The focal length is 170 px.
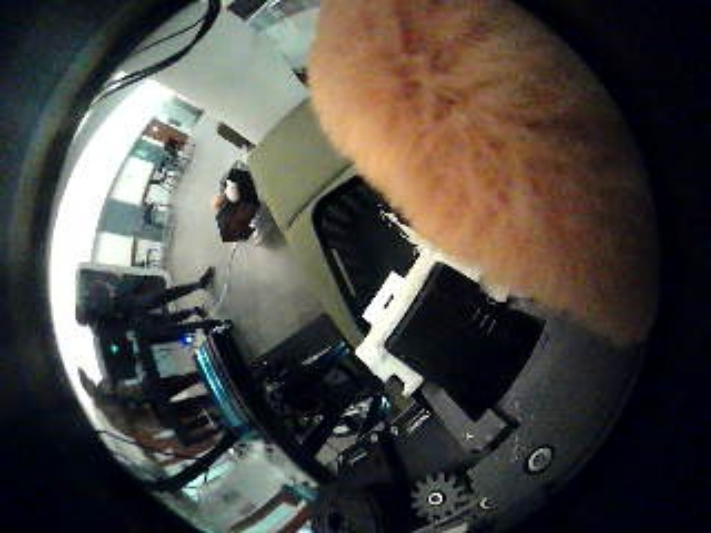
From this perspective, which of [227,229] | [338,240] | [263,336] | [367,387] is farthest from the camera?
[263,336]

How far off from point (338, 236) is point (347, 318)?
22.5cm

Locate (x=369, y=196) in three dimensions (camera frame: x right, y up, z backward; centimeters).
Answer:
(4.0, 15.8, -38.5)

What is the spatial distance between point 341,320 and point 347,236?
0.236m

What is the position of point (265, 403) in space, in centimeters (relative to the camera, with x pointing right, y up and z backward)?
(-17.0, -27.4, -23.8)

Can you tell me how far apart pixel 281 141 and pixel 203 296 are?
2028 millimetres

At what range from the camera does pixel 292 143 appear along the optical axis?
1.948 ft

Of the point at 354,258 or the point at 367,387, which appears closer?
the point at 354,258

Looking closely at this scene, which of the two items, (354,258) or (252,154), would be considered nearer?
(354,258)

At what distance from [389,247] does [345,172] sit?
0.949 ft

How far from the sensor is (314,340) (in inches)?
23.87

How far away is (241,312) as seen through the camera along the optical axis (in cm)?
129.4

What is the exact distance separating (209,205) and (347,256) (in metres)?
2.433

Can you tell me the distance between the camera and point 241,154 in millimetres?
1623

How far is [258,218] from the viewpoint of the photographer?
1262 millimetres

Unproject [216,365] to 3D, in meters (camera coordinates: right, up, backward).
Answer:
(-0.277, -0.209, -0.242)

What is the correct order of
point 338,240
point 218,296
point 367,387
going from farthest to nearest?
point 218,296 → point 367,387 → point 338,240

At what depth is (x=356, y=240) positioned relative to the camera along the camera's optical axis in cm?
44.3

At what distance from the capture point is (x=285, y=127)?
0.630 metres

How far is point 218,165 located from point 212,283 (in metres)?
1.781

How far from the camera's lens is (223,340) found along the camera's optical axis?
0.264 metres

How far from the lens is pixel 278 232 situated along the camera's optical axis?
1.196 metres

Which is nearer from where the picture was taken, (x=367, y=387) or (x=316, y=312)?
(x=367, y=387)
